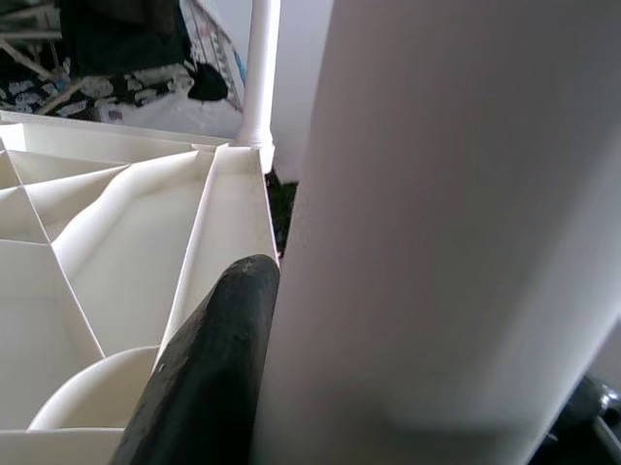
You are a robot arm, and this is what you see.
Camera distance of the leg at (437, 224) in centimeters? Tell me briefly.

5.3cm from the camera.

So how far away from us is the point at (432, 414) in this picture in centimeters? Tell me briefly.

6.3cm or so.

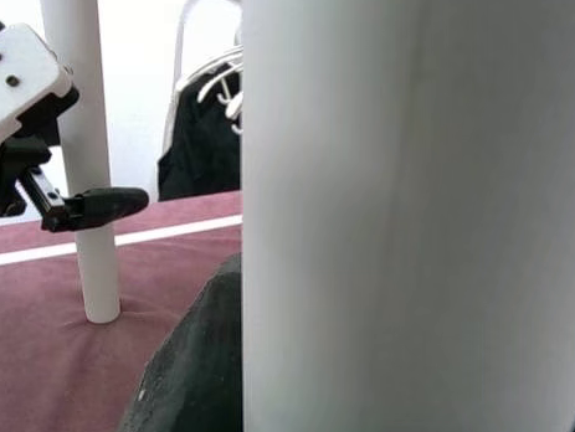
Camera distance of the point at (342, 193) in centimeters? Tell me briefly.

5.2cm from the camera.

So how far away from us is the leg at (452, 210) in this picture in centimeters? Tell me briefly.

4.9cm or so.

